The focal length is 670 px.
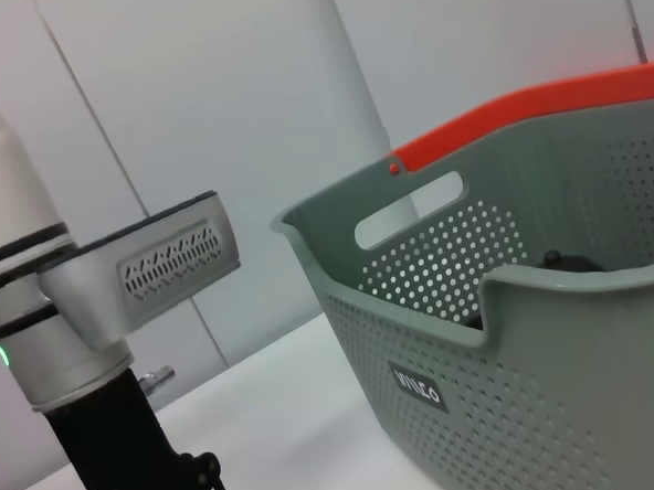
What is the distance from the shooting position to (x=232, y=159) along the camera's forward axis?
2.585 ft

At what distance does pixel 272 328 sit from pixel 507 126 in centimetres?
40.2

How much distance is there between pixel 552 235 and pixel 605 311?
388mm

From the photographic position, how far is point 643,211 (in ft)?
1.675

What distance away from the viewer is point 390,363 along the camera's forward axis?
1.319ft

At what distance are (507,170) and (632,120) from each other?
0.117 m

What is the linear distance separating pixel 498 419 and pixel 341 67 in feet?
1.899

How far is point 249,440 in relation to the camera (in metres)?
0.618

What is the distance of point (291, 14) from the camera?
2.538ft

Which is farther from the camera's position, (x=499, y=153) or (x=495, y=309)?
(x=499, y=153)

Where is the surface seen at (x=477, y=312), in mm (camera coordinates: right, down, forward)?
(134, 61, 595)

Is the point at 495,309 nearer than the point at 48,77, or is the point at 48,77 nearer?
the point at 495,309

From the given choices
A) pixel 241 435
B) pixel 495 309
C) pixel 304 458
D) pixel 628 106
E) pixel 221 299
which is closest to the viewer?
pixel 495 309

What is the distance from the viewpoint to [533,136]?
1.859ft

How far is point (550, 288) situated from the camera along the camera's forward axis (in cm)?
22.1

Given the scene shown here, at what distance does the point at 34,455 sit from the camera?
758 mm

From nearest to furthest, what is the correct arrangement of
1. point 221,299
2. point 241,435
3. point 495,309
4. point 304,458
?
point 495,309, point 304,458, point 241,435, point 221,299

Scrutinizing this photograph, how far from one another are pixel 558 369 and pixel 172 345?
2.026 feet

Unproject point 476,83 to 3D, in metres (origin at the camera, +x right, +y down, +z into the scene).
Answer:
(0.141, -0.152, 0.634)

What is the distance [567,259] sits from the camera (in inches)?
22.15

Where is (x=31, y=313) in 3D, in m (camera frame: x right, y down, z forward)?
(-0.158, 0.037, 0.359)

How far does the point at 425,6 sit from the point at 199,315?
1.417 ft

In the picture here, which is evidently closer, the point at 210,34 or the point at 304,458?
the point at 304,458
